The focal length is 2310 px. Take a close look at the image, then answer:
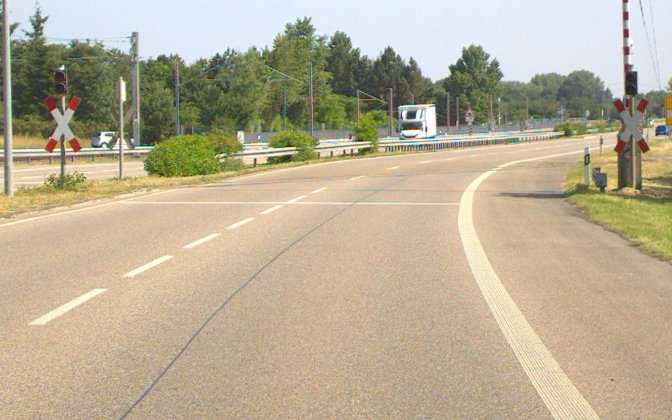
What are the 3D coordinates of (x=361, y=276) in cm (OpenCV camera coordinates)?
(26, 67, 2322)

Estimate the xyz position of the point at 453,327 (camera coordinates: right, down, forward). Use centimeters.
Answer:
(90, 89, 1761)

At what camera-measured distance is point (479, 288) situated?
21728mm

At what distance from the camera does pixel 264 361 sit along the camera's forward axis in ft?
48.8

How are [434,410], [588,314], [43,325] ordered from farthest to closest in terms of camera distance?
[588,314] > [43,325] > [434,410]

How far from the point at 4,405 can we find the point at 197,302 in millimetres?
7404

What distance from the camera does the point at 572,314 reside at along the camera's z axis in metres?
18.8

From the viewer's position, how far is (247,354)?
15.3 metres

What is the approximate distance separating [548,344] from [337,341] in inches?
58.4

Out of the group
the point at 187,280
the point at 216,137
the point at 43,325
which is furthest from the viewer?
the point at 216,137

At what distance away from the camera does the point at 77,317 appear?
59.4 ft

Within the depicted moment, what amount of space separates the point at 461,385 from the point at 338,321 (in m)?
4.30

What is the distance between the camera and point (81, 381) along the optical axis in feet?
44.9

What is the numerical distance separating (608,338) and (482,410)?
449 centimetres

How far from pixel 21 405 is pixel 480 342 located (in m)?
4.65

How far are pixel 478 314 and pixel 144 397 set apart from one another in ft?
20.3

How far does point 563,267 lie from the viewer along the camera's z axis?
25.1 metres

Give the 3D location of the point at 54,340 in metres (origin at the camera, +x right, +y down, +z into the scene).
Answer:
(-1.97, 0.91, 16.15)

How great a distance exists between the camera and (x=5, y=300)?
64.2 feet

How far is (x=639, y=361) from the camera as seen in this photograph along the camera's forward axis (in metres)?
15.2

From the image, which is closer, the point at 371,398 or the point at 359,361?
the point at 371,398

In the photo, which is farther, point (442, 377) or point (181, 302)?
point (181, 302)
